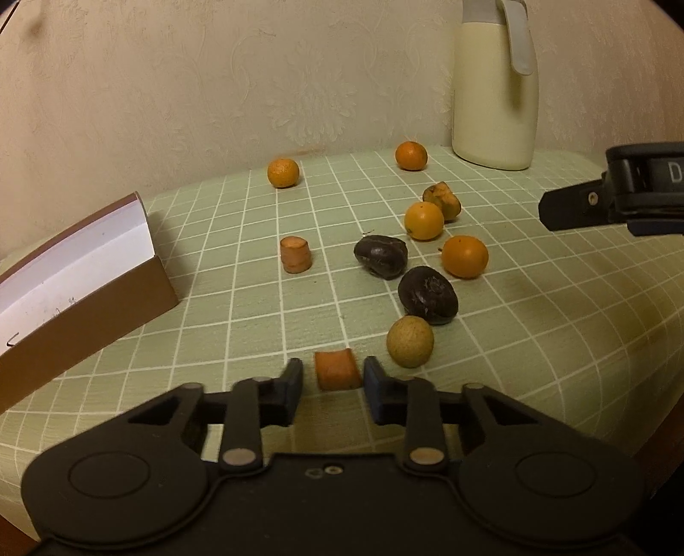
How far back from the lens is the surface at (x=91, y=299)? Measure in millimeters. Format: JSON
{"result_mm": 177}
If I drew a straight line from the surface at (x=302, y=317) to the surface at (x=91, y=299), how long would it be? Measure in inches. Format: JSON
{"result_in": 6.1}
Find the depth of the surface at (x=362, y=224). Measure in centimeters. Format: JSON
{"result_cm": 29.4}
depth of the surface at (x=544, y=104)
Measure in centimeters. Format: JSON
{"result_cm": 44.4}
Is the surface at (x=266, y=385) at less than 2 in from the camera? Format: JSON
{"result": false}
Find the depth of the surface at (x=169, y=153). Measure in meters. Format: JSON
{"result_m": 0.421}
